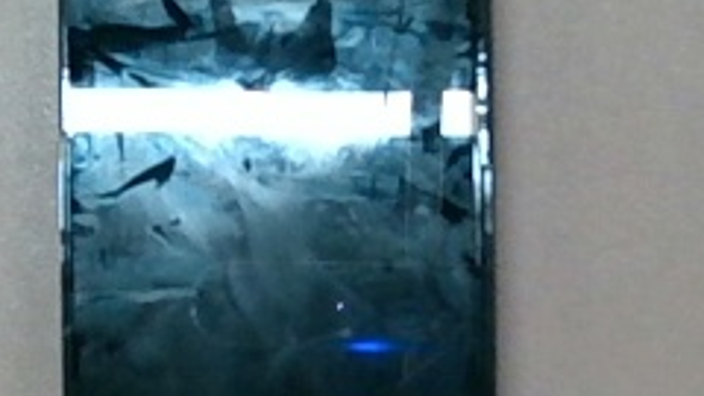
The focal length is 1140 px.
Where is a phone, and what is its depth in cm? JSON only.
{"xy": [280, 376], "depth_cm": 18.3}
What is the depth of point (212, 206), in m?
0.184
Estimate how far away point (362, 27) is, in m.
0.182
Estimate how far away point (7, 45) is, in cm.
19.8
